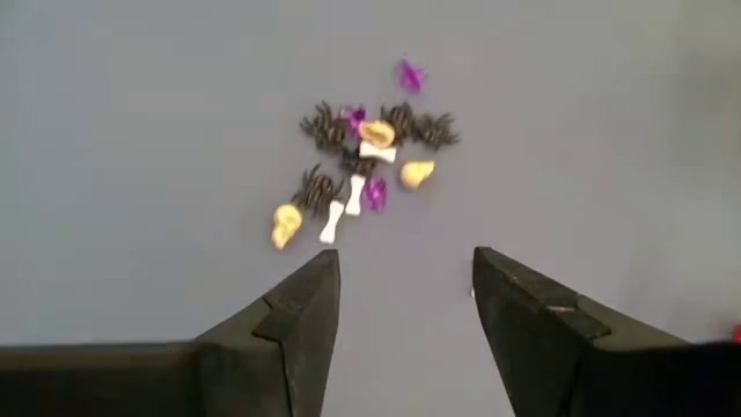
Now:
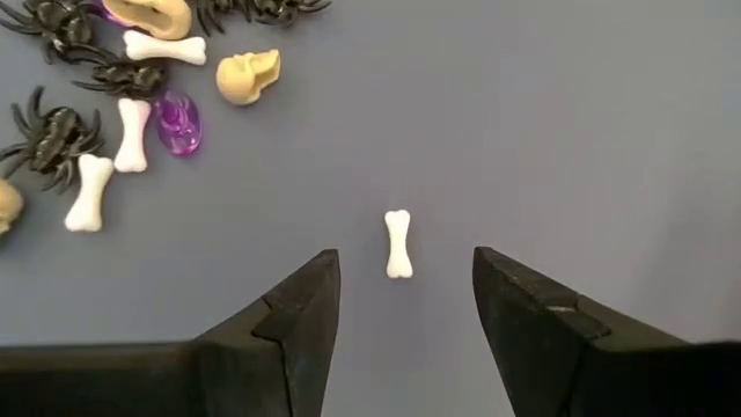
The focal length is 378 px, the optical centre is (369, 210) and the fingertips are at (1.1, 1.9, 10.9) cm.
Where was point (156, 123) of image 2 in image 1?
[366, 191]
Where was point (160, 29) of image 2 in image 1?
[378, 143]
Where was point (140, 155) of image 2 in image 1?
[358, 206]
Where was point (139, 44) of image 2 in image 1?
[366, 149]
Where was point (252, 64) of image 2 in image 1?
[422, 167]
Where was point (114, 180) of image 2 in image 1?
[341, 218]
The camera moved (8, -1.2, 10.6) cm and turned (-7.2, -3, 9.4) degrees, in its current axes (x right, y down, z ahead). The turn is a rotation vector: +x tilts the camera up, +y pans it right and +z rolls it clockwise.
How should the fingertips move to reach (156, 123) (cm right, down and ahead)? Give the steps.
In image 1: (366, 191)
Lens distortion: small
With the camera's turn undone = (366, 191) rotated by (7.2, 3, -9.4) degrees = (379, 142)
Shift in x = 379 - 156 = 223 px
Pixels from centre = 379 - 369 = 10 px
Depth = (focal length × move right - pixels from centre × move ahead) / shift = (378 × 8 - 10 × 10.6) / 223 = (3024 - 106) / 223 = 2918 / 223 = 13.1 cm
Right of the camera = (x - centre x) × depth / focal length = (156 - 369) × 13.1 / 378 = -7.4 cm
Down from the camera = (y - centre y) × depth / focal length = (123 - 210) × 13.1 / 378 = -3.0 cm
From the fingertips = (right, down, depth) - fingertips = (-7.4, -3.0, 13.1) - (1.1, 1.9, 10.9) = (-8.5, -4.9, 2.2) cm
Between the fingers? no
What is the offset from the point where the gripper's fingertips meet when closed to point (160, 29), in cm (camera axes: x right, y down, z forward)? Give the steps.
In image 1: (378, 143)
Lens distortion: small
With the camera's turn undone = (378, 143) rotated by (7.2, 3, -9.4) degrees = (383, 90)
Shift in x = 383 - 160 = 223 px
Pixels from centre = 383 - 369 = 14 px
Depth = (focal length × move right - pixels from centre × move ahead) / shift = (378 × 8 - 14 × 10.6) / 223 = (3024 - 148.4) / 223 = 2875.6 / 223 = 12.9 cm
Right of the camera = (x - centre x) × depth / focal length = (160 - 369) × 12.9 / 378 = -7.1 cm
Down from the camera = (y - centre y) × depth / focal length = (29 - 210) × 12.9 / 378 = -6.2 cm
From the fingertips = (right, down, depth) - fingertips = (-7.1, -6.2, 12.9) - (1.1, 1.9, 10.9) = (-8.2, -8.1, 2.0) cm
Between the fingers? no
